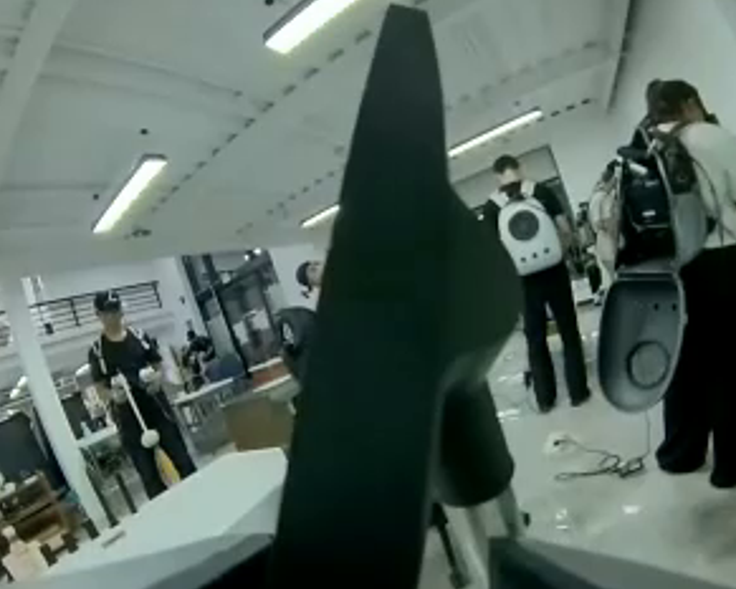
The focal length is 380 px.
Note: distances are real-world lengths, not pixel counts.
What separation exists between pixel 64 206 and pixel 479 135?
172.59 inches

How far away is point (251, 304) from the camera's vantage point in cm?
497.8

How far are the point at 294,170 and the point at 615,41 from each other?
3.668 m

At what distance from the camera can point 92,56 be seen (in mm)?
1728

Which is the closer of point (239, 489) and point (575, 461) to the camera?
point (239, 489)

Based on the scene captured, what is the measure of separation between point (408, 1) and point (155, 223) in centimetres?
355.9

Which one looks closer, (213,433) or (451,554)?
(451,554)

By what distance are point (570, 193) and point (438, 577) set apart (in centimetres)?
465.2

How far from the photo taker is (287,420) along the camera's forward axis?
2.497 metres

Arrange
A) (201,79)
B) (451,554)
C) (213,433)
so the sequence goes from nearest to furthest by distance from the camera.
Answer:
(451,554), (201,79), (213,433)

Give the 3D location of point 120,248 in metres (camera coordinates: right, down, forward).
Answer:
(-3.040, -0.622, 4.283)

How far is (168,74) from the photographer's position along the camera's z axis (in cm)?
218.6

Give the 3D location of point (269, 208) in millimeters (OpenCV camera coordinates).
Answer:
(-1290, -1143, 4957)

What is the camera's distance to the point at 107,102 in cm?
214.6

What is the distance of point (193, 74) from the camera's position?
2.292m

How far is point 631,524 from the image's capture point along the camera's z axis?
3.466 feet

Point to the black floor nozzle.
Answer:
[362,456]

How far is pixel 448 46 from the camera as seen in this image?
298.3 cm
